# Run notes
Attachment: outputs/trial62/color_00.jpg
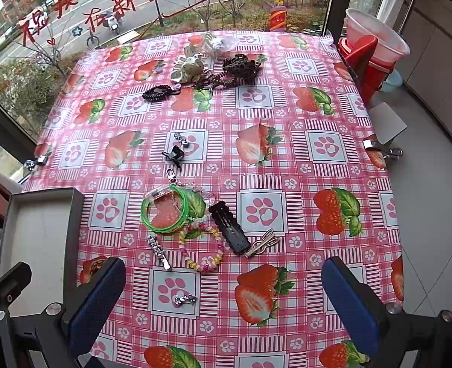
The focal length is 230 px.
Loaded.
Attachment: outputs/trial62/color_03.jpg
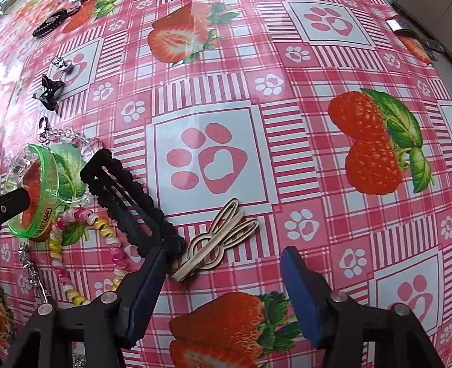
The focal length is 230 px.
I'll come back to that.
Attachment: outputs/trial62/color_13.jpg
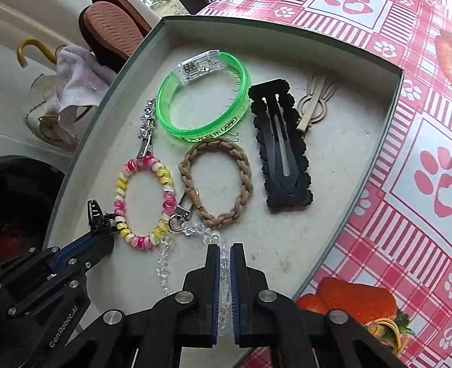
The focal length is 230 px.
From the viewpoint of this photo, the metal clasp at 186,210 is 15.8 centimetres away.
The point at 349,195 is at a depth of 12.4 centimetres.
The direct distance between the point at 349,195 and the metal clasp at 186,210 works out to 10.8 centimetres.
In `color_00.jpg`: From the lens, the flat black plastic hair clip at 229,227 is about 33.6 centimetres away.
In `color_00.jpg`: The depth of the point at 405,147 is 105.9 centimetres.
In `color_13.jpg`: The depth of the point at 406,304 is 9.6 centimetres.
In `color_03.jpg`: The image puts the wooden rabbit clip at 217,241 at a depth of 12.5 centimetres.
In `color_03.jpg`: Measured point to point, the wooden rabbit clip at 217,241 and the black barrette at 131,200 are 5.8 centimetres apart.
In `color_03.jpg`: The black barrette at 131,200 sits 13.2 centimetres from the camera.
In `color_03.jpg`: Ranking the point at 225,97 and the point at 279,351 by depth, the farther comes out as the point at 225,97.
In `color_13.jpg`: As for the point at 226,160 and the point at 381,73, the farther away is the point at 226,160.
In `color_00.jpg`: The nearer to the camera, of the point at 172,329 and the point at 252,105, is the point at 172,329.
